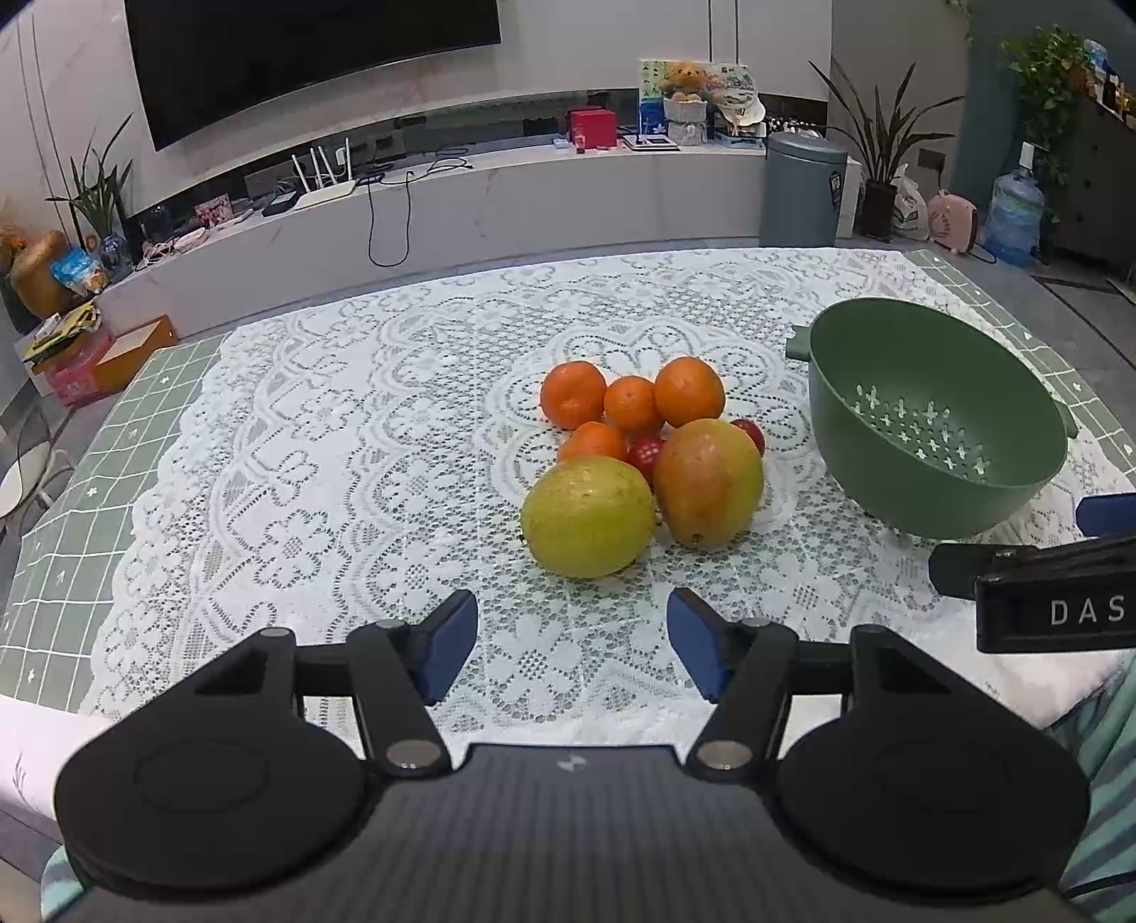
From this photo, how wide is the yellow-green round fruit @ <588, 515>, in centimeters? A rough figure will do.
7 centimeters
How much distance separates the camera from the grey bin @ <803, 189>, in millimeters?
1264 millimeters
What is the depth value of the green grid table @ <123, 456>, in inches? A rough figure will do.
16 inches
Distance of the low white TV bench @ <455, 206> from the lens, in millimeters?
1399 millimeters
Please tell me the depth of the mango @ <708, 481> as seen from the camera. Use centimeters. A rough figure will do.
27 centimeters
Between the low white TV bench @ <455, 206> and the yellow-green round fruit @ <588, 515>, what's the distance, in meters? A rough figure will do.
1.45 meters
